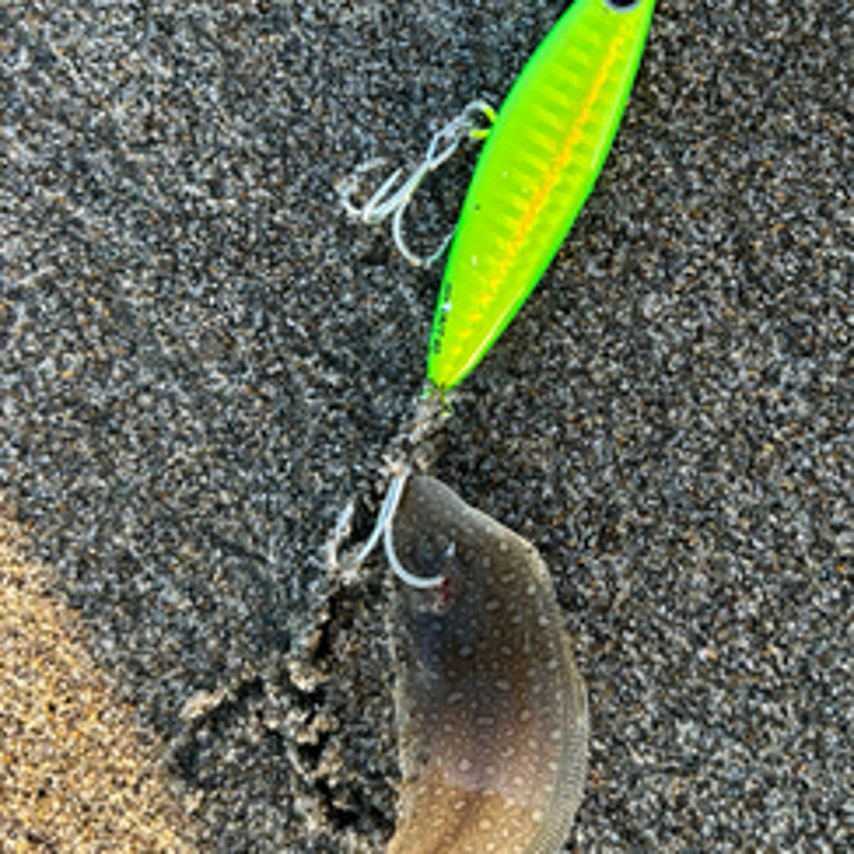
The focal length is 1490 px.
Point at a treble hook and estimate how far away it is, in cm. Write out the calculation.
Location: (411, 183)
Edge pixels: (355, 222), (488, 103)
Size in pixels = sqrt((488 - 355)^2 + (222 - 103)^2) = 178 px
Actual size ≈ 3.0 cm
Distance from the camera = focal length * actual size / size in pixels = 1490 * 3.0 / 178 = 25.1 cm
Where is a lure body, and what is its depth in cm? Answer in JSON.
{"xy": [544, 159], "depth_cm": 23.8}
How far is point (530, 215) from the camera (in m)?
0.239
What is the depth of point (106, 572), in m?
0.254
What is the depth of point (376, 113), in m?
0.254
